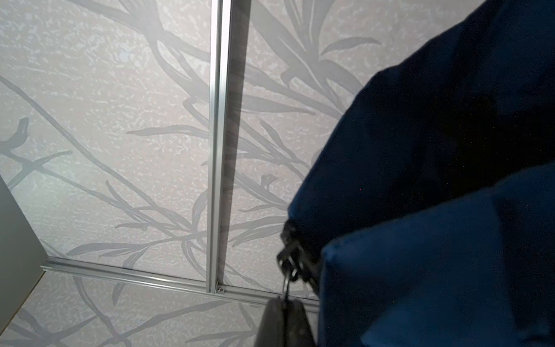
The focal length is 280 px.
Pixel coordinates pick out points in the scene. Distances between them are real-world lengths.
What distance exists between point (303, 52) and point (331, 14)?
0.239ft

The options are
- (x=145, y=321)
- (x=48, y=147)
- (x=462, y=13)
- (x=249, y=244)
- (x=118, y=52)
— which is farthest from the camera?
(x=145, y=321)

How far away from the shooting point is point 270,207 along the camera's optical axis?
2.426 ft

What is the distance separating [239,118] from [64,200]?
1.852 feet

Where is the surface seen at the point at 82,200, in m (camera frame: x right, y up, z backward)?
(-0.524, -0.065, -0.776)

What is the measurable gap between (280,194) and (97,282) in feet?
2.343

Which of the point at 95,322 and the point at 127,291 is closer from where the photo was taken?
the point at 95,322

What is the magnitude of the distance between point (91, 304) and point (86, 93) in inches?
26.47

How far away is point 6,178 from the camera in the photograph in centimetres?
73.2

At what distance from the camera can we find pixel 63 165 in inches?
27.28

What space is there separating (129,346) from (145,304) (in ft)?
0.374

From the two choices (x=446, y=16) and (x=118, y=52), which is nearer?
(x=446, y=16)

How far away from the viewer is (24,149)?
2.188ft

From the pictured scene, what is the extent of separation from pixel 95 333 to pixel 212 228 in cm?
49.1

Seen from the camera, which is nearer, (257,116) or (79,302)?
(257,116)

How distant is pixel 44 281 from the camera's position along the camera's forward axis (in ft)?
3.101

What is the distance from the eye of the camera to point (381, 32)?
44.0cm

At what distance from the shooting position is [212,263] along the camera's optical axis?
0.871 m

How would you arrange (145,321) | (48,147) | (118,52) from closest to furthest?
1. (118,52)
2. (48,147)
3. (145,321)

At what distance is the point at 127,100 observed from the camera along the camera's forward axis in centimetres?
56.5

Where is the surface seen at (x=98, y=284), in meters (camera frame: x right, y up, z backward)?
(-0.587, -0.337, -0.966)

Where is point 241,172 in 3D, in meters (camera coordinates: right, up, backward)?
(-0.085, 0.004, -0.670)

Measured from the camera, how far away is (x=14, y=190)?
30.01 inches
